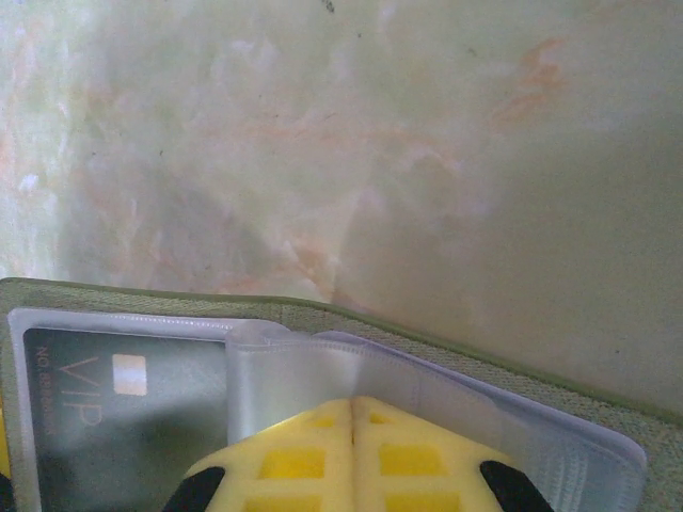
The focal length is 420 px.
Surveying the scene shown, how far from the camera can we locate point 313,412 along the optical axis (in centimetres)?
8.3

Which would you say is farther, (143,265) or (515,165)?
(143,265)

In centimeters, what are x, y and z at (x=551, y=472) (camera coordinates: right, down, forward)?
(3.8, 4.0, 7.6)

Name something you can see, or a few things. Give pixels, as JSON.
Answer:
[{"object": "clear sleeve leaf", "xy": [320, 368]}]

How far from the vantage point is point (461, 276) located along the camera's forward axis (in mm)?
84

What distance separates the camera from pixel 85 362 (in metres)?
0.109

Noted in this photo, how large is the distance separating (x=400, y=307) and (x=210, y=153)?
0.247 ft

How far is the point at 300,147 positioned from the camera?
104 millimetres

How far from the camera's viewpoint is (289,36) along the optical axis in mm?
102

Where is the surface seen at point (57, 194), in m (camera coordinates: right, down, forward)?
(-0.139, -0.030, 0.199)

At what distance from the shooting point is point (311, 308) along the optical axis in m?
0.101

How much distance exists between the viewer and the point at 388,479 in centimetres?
6.0

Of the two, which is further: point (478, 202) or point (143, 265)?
point (143, 265)

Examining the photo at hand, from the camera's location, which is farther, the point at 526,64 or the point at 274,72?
the point at 274,72

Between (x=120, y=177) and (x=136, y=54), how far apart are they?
4.6 cm

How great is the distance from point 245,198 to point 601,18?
0.295ft

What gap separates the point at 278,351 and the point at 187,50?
0.311 ft

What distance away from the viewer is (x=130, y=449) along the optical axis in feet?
0.368
